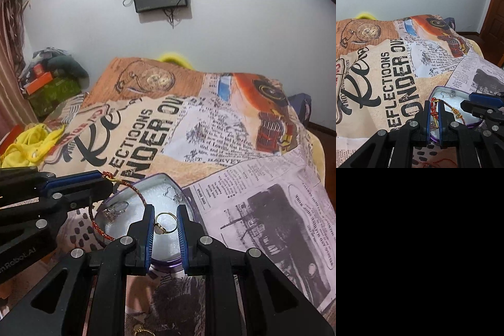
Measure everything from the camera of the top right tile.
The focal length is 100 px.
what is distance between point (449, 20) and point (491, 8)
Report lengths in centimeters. 104.2 cm
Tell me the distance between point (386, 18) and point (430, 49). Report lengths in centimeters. 114.7 cm
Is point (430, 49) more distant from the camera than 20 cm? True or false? True
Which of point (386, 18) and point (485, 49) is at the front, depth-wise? Point (386, 18)
